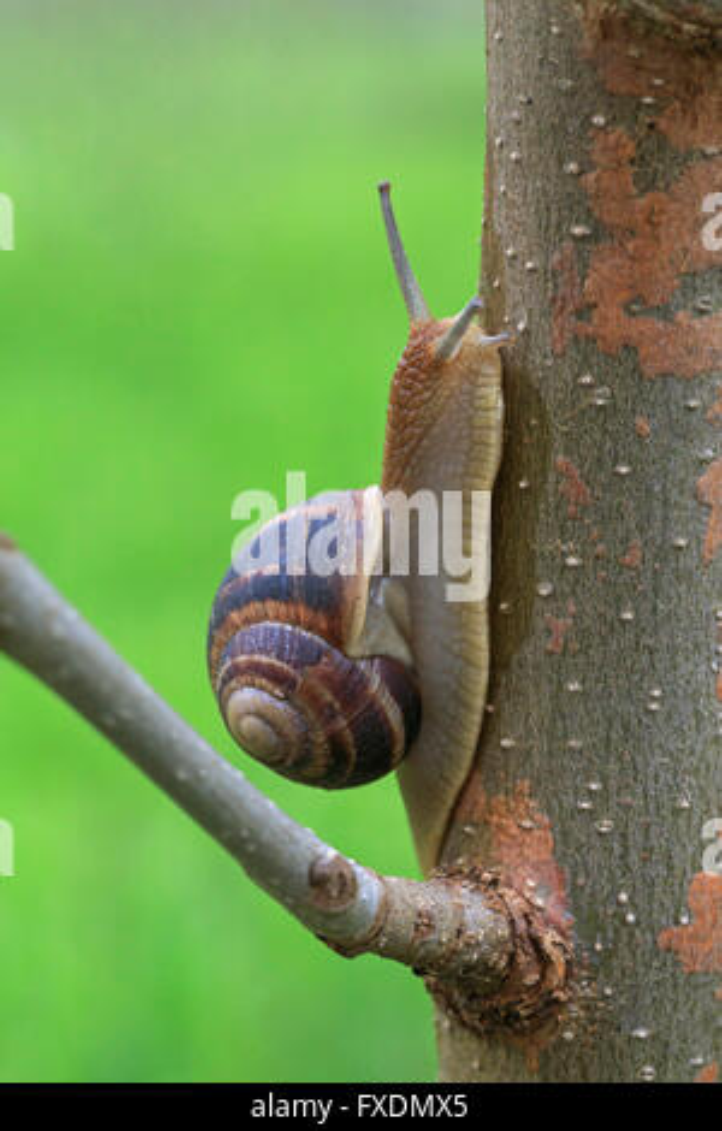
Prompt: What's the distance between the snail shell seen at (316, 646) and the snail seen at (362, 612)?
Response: approximately 0.007 metres

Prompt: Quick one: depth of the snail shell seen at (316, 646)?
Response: approximately 0.275 metres

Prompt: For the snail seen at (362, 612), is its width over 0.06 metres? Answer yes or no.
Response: no

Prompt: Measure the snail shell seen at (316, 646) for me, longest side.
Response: approximately 0.034 metres

